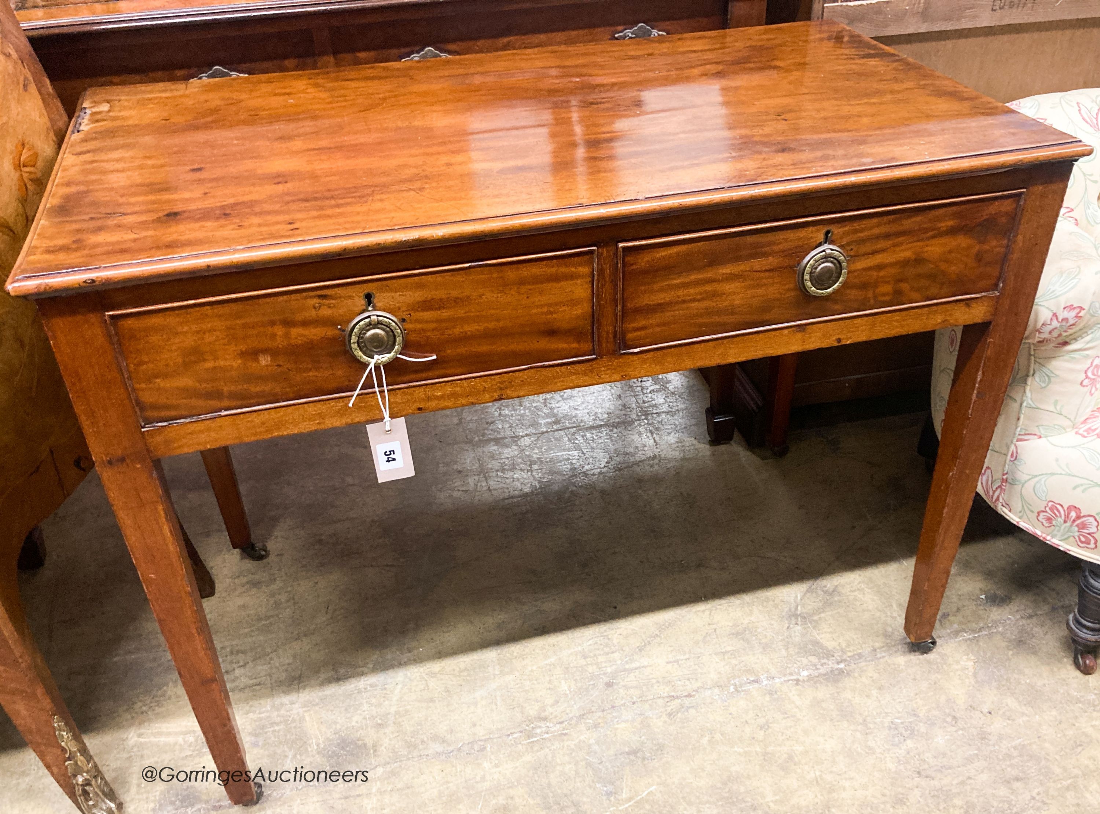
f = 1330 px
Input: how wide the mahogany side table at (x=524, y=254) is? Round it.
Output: 3 feet
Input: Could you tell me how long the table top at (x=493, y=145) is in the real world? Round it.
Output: 3 feet
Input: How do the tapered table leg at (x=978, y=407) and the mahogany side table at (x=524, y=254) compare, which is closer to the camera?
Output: the mahogany side table
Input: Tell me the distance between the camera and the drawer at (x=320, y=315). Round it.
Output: 4 feet
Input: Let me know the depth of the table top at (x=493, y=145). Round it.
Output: 4 feet
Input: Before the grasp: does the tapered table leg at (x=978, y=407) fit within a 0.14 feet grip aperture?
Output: no
